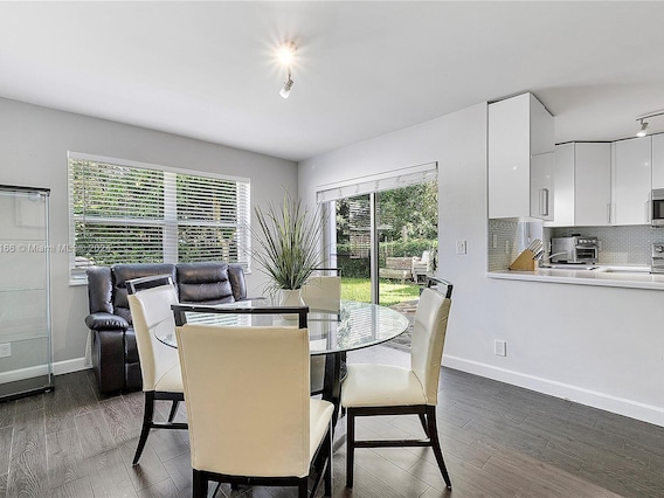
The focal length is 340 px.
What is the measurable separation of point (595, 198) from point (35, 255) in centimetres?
595

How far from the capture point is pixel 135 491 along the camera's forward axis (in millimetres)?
1668

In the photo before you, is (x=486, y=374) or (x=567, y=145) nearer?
(x=486, y=374)

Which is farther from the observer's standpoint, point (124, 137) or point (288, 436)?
point (124, 137)

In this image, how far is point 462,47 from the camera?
217 cm

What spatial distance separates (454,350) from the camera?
3.33 meters

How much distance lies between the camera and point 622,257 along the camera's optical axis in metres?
4.47

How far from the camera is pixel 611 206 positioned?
4.16 meters

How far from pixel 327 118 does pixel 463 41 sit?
5.13 feet

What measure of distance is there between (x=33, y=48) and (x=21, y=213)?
1418 mm

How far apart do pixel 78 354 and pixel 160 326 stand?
1995 millimetres

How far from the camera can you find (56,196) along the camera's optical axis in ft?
10.6

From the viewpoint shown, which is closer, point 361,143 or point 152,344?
point 152,344

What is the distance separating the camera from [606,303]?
2.50 metres

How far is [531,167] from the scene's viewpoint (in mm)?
2853

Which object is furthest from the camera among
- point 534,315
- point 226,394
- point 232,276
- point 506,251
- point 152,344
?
point 232,276

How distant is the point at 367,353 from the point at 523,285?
170 cm

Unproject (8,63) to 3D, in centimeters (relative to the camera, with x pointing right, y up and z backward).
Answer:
(-222, 127, -239)

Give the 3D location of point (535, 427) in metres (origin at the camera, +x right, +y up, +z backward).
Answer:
(1.34, -1.17, -2.24)

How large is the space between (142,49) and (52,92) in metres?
1.29

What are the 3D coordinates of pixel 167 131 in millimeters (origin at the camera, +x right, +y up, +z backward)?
(-1816, 1301, -3831)

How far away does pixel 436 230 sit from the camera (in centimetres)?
357

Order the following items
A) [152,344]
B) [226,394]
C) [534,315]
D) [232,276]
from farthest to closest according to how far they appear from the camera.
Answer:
[232,276] → [534,315] → [152,344] → [226,394]
